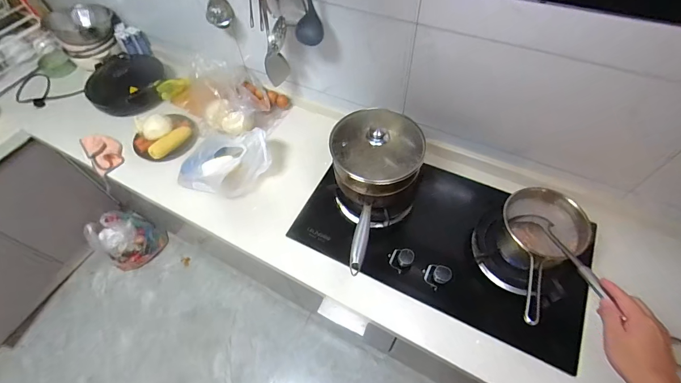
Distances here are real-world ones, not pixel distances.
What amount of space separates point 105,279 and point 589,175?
7.567 feet

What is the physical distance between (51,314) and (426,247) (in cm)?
213.5

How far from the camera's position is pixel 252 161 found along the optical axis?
1.02 metres

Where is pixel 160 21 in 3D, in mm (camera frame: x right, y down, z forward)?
(-876, -824, 1606)

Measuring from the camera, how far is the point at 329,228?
971 millimetres

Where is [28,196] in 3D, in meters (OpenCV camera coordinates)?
(-1.489, 0.022, 1.563)

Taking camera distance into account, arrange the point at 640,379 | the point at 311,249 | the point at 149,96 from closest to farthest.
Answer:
the point at 640,379 → the point at 311,249 → the point at 149,96

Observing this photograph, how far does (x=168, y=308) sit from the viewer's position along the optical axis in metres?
1.78

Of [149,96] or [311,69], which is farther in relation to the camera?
[149,96]

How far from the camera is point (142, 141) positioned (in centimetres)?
120.5

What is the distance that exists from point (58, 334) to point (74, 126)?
3.935ft

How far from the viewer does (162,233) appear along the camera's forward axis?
6.534 feet

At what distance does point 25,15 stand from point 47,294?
144.1 cm

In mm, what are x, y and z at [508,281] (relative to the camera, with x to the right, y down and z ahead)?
(430, 232, 884)

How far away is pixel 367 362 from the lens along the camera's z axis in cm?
162.3

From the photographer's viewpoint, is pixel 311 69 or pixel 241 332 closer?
pixel 311 69

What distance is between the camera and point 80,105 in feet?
4.80

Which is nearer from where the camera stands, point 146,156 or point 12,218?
point 146,156

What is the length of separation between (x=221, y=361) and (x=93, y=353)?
0.68 metres

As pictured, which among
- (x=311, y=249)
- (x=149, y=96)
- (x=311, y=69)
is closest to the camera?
(x=311, y=249)

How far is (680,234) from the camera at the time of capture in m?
0.99

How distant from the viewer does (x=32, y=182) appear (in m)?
1.55

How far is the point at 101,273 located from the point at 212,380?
0.91 m
